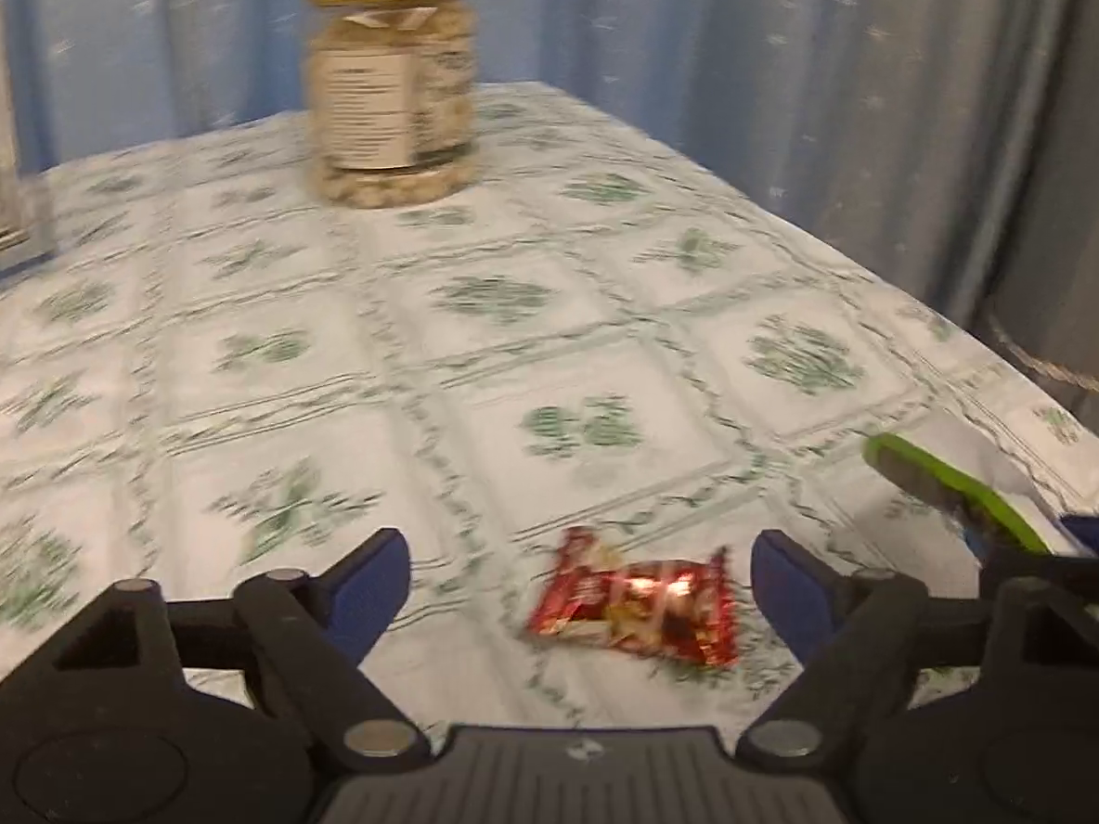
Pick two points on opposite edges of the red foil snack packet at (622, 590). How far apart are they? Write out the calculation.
Actual size ≈ 4.9 cm
Edges: (550, 577), (732, 610)
Size in the image = √((732 − 550)² + (610 − 577)²) = 185 px
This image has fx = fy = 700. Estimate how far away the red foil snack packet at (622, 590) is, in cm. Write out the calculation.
Depth = focal length × actual size ÷ size in the image = 700 × 4.9 ÷ 185 = 18.5 cm
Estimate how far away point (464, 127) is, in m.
0.377
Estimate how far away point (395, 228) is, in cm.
34.6
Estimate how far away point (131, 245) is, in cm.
32.6
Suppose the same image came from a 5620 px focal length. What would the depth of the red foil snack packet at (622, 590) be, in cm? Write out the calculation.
Depth = focal length × actual size ÷ size in the image = 5620 × 4.9 ÷ 185 = 148.9 cm
